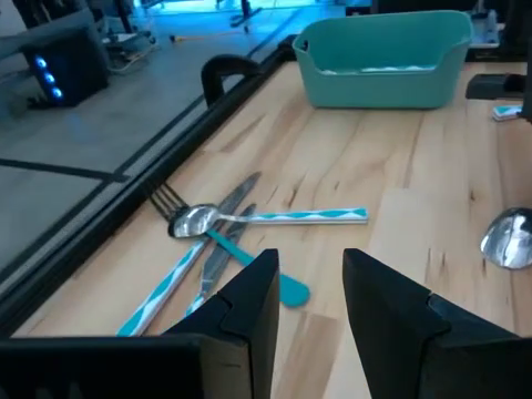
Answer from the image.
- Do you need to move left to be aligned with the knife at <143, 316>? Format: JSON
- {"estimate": true}
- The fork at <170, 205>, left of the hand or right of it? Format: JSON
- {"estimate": "left"}
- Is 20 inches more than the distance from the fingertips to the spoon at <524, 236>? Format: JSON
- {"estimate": true}
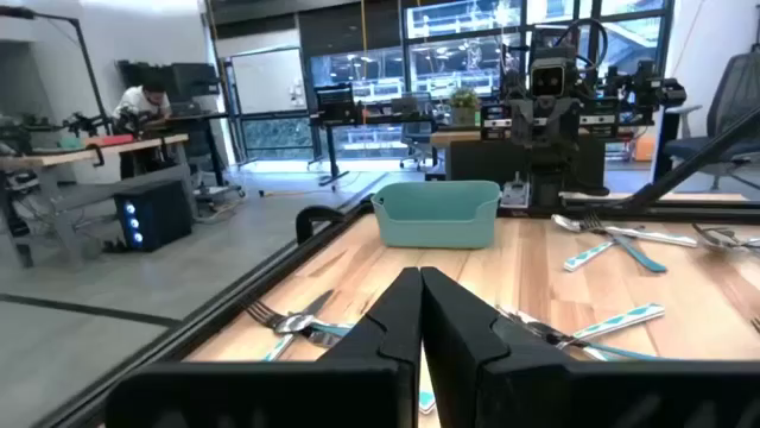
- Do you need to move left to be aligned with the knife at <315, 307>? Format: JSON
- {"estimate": true}
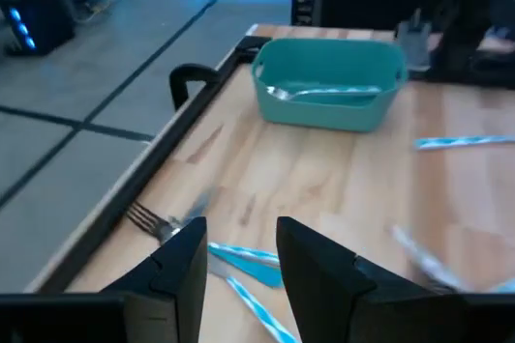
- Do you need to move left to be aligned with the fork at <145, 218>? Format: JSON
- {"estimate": true}
